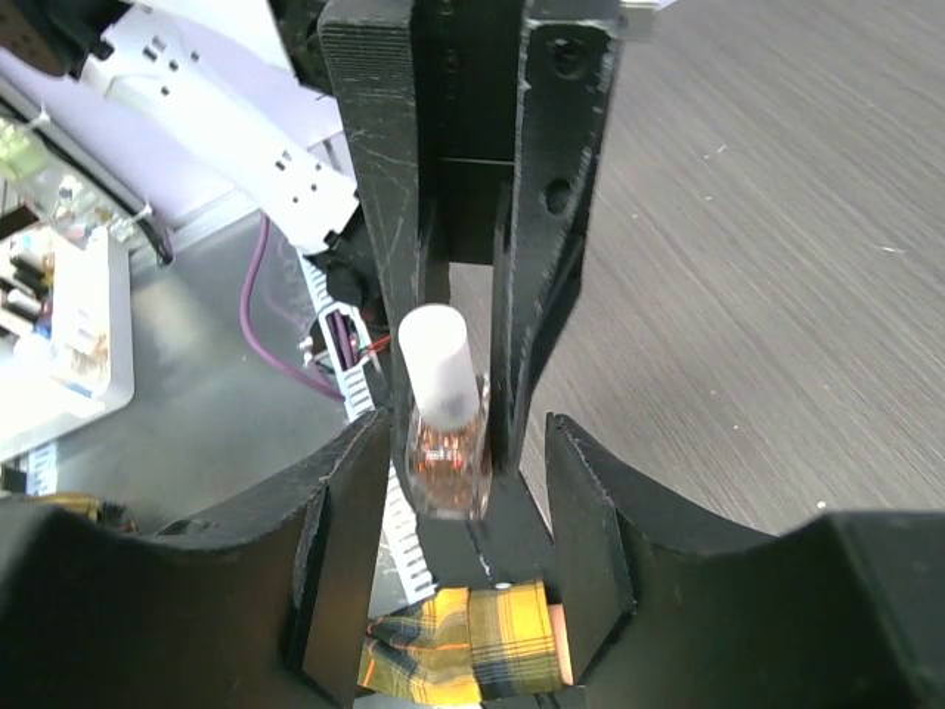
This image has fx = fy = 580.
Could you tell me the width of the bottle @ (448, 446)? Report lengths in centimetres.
2.0 cm

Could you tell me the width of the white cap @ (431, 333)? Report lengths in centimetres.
1.4 cm

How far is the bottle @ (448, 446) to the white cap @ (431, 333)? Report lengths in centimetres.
3.5 cm

